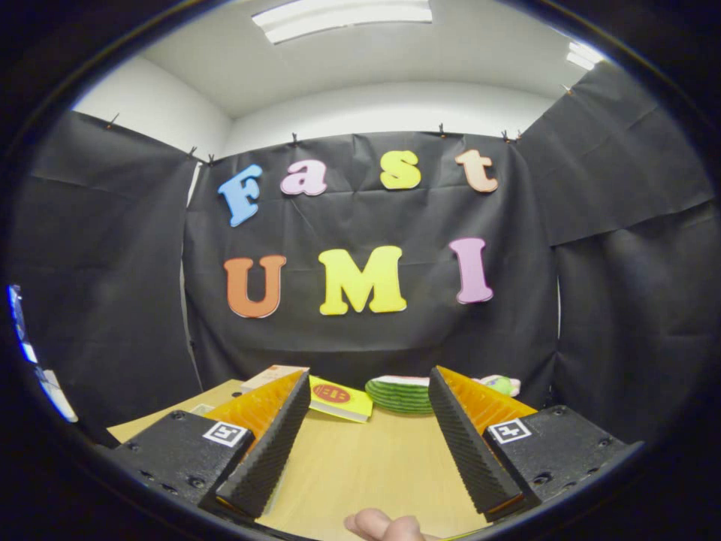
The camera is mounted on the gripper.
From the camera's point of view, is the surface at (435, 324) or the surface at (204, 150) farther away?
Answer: the surface at (204, 150)
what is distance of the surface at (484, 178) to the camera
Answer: 973 mm
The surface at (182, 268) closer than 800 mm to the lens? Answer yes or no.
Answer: no
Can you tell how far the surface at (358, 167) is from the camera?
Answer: 1098 mm
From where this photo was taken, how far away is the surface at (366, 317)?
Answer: 965 mm
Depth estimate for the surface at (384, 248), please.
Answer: 1010 mm
